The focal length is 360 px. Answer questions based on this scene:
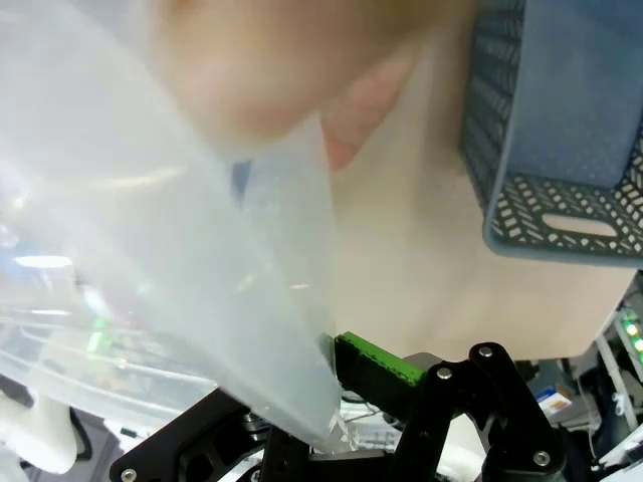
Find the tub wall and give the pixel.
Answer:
(152,281)

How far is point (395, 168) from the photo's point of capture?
0.33m

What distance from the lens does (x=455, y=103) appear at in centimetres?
28.6

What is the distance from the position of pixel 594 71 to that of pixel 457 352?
397mm

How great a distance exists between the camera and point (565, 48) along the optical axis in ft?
0.78

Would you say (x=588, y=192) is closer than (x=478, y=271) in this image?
Yes

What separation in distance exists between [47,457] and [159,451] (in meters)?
0.72

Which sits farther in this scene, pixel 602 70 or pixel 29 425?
pixel 29 425

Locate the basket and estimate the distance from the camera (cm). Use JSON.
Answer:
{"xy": [543, 121], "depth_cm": 28.0}

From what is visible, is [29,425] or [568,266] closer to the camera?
[568,266]

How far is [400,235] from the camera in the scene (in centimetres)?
37.3

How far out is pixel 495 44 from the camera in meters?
0.20

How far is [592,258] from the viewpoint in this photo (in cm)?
21.9

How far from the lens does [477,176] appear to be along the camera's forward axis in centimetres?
25.1

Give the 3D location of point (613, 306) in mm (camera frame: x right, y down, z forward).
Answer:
(425, 85, 405)

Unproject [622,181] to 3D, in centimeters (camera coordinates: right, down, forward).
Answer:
(32.2, -7.2, 29.1)

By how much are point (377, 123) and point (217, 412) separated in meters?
0.27

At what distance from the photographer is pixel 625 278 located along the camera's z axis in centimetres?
37.4

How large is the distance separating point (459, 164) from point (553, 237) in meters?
0.12
